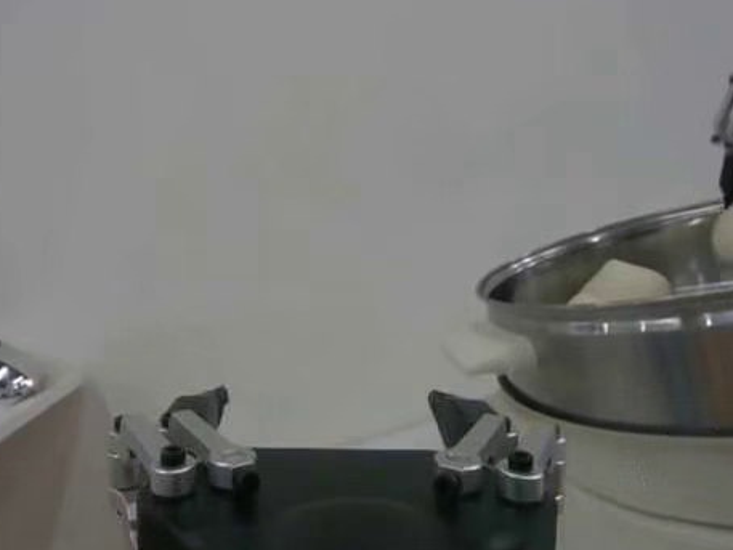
### From where this photo was taken, how far away is point <374, 201>? (Unit: m) Number only.
0.697

### What's the distance from my viewpoint to point <531, 244>? (Unit: m) Number only.
0.718

### At what distance from the camera does point <732, 461> appear? (Unit: m) Number only.
0.287

### How far is point <422, 87> from me, looking through this camera? (Unit: m) Number only.
0.684

